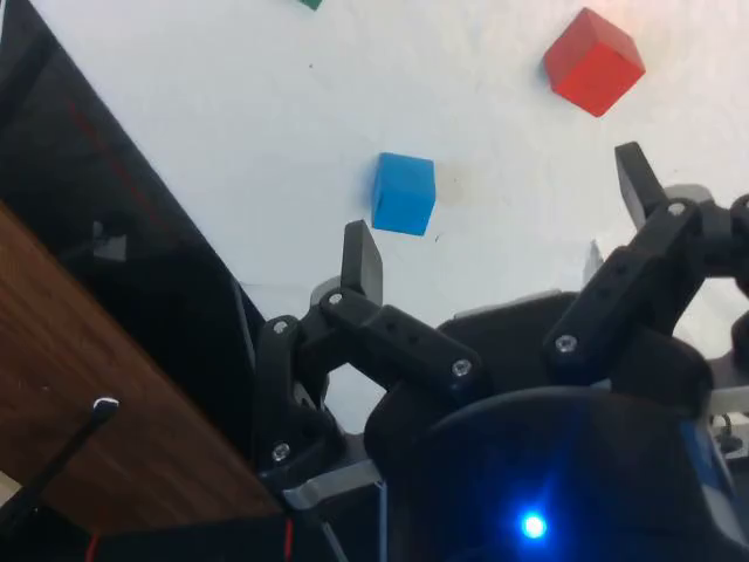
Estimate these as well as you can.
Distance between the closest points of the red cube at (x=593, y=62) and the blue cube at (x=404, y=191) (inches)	5.1
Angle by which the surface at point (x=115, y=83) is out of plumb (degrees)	90
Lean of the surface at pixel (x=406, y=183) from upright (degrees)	2
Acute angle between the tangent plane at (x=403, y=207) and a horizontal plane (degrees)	5
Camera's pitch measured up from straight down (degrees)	50
